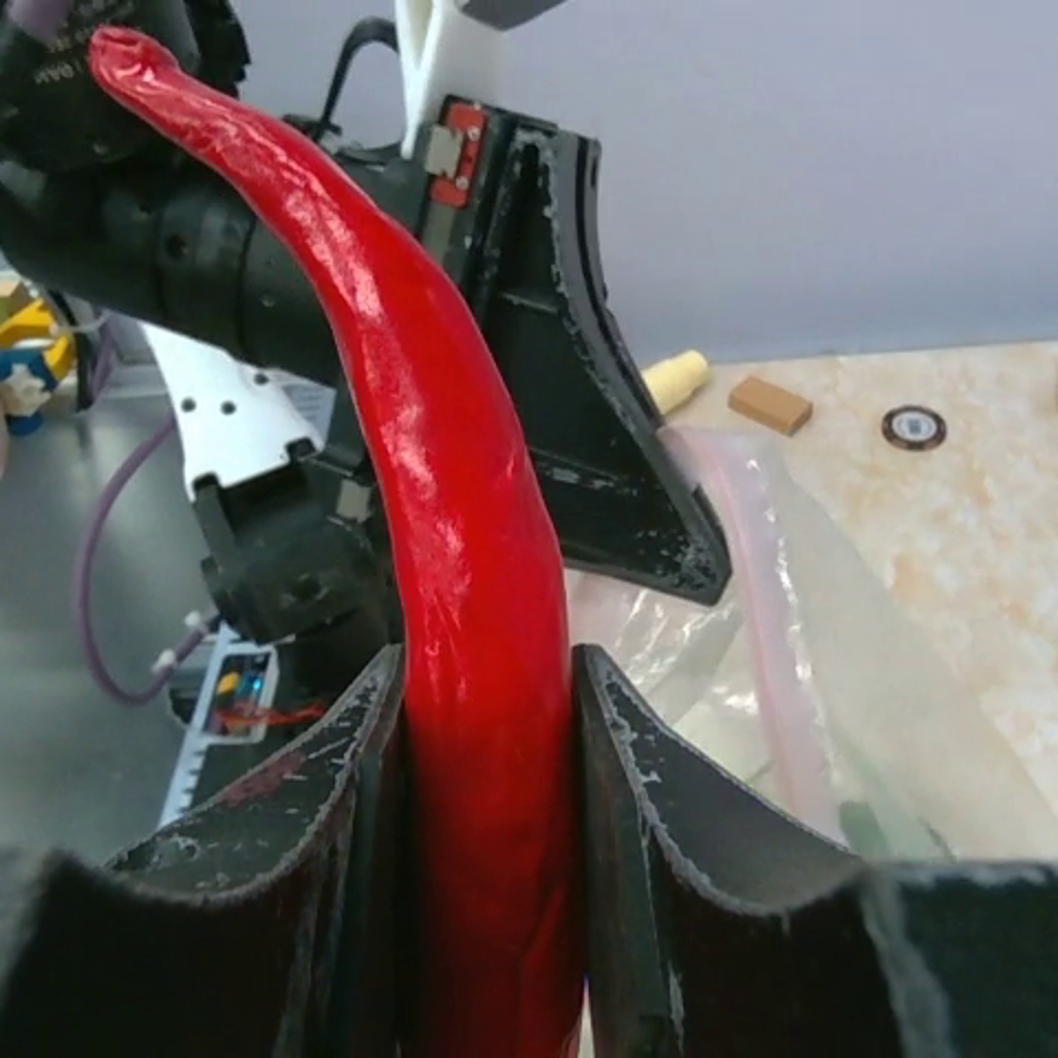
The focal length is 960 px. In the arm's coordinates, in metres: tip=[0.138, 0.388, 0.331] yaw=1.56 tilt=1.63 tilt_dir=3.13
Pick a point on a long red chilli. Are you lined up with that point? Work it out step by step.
Long red chilli: pixel (468, 523)
Spot straight below the gripper: (499, 666)
Gap right in the image ≈ 0.000 m
Gap up in the image ≈ -0.008 m (measured parallel to the ground, though from here the point appears above the landing spot)
Image right, in the arm's axes = (cos(yaw), sin(yaw)) = (cos(1.56), sin(1.56)) = (0.011, 1.000)
Image up, in the arm's axes = (-sin(yaw), cos(yaw)) = (-1.000, 0.011)
Move = gap right * image right + gap up * image up = 0.000 * (0.011, 1.000) + (-0.008) * (-1.000, 0.011) = (0.008, 0.000) m
New position = tip + move = (0.138, 0.388) + (0.008, 0.000) = (0.146, 0.388) m
Length of the move = sqrt(0.008^2 + 0.000^2) = 0.008 m
Lined up (within 0.02 m)? 0.008 < 0.02, so yes
